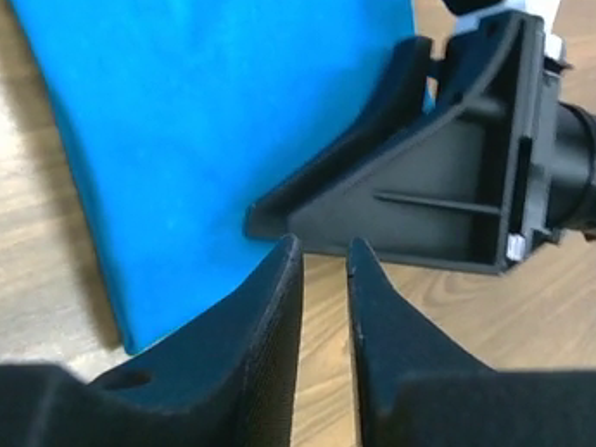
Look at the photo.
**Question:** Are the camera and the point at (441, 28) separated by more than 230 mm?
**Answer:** yep

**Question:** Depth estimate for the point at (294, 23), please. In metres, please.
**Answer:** 0.285 m

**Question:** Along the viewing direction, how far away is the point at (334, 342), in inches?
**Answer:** 12.3 in

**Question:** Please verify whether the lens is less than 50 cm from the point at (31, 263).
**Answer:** yep

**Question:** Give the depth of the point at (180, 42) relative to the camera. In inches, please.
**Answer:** 9.7 in

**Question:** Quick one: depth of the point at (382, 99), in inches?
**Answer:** 11.7 in

